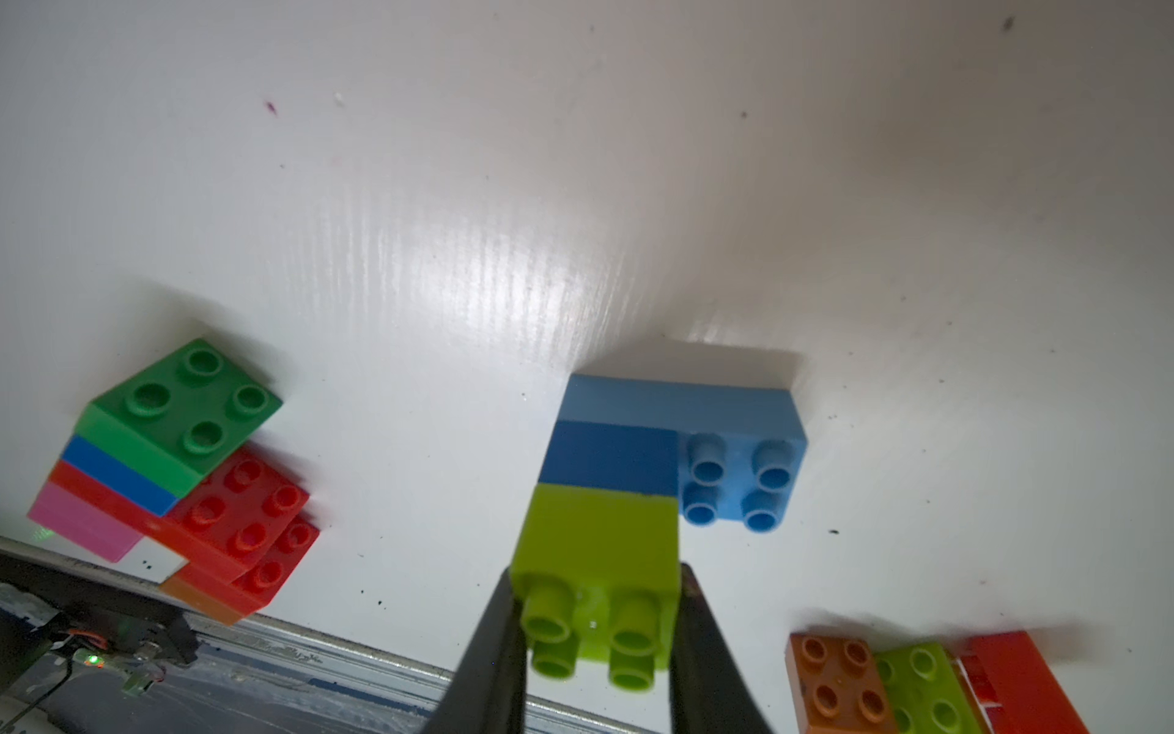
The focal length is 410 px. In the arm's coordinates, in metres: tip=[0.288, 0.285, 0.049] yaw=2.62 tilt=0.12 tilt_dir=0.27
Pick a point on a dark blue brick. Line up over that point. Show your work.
Dark blue brick: at (609, 457)
Where the gripper would land: (608, 449)
Gap right in the picture ≈ 0.002 m
Gap up in the picture ≈ 0.025 m
Picture right, in the arm's axes = (cos(yaw), sin(yaw)) = (cos(2.62), sin(2.62)) = (-0.867, 0.498)
Picture up, in the arm's axes = (-sin(yaw), cos(yaw)) = (-0.498, -0.867)
Move = gap right * picture right + gap up * picture up = 0.002 * (-0.867, 0.498) + 0.025 * (-0.498, -0.867) = (-0.014, -0.021) m
Goal = tip + move = (0.288, 0.285) + (-0.014, -0.021) = (0.274, 0.264) m
Length of the move = sqrt((-0.014)^2 + (-0.021)^2) = 0.025 m
Lined up before moving (within 0.02 m)? 0.025 >= 0.02, so no
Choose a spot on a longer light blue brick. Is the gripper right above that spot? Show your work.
Longer light blue brick: at (680, 398)
Where the gripper would land: (608, 449)
Gap right in the picture ≈ 0.020 m
Gap up in the picture ≈ 0.025 m
Picture right, in the arm's axes = (cos(yaw), sin(yaw)) = (cos(2.62), sin(2.62)) = (-0.867, 0.498)
Picture up, in the arm's axes = (-sin(yaw), cos(yaw)) = (-0.498, -0.867)
Move = gap right * picture right + gap up * picture up = 0.020 * (-0.867, 0.498) + 0.025 * (-0.498, -0.867) = (-0.030, -0.012) m
Goal = tip + move = (0.288, 0.285) + (-0.030, -0.012) = (0.258, 0.273) m
Length of the move = sqrt((-0.030)^2 + (-0.012)^2) = 0.032 m
Lined up (within 0.02 m)? 0.032 >= 0.02, so no
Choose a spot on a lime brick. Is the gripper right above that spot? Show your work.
Lime brick: at (597, 539)
Where the gripper would land: (608, 449)
Gap right in the picture ≈ 0.000 m
Gap up in the picture ≈ 0.023 m (as if seen from straight overhead; perspective puts the point's pixel below the landing spot)
Picture right, in the arm's axes = (cos(yaw), sin(yaw)) = (cos(2.62), sin(2.62)) = (-0.867, 0.498)
Picture up, in the arm's axes = (-sin(yaw), cos(yaw)) = (-0.498, -0.867)
Move = gap right * picture right + gap up * picture up = 0.000 * (-0.867, 0.498) + 0.023 * (-0.498, -0.867) = (-0.011, -0.020) m
Goal = tip + move = (0.288, 0.285) + (-0.011, -0.020) = (0.277, 0.265) m
Length of the move = sqrt((-0.011)^2 + (-0.020)^2) = 0.023 m
Lined up (within 0.02 m)? 0.023 >= 0.02, so no
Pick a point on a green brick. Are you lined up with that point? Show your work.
Green brick: at (184, 407)
Where the gripper would land: (608, 449)
Gap right in the picture ≈ -0.126 m
Gap up in the picture ≈ 0.018 m
Picture right, in the arm's axes = (cos(yaw), sin(yaw)) = (cos(2.62), sin(2.62)) = (-0.867, 0.498)
Picture up, in the arm's axes = (-sin(yaw), cos(yaw)) = (-0.498, -0.867)
Move = gap right * picture right + gap up * picture up = -0.126 * (-0.867, 0.498) + 0.018 * (-0.498, -0.867) = (0.100, -0.078) m
Goal = tip + move = (0.288, 0.285) + (0.100, -0.078) = (0.388, 0.207) m
Length of the move = sqrt(0.100^2 + (-0.078)^2) = 0.127 m
Lined up (within 0.02 m)? 0.127 >= 0.02, so no
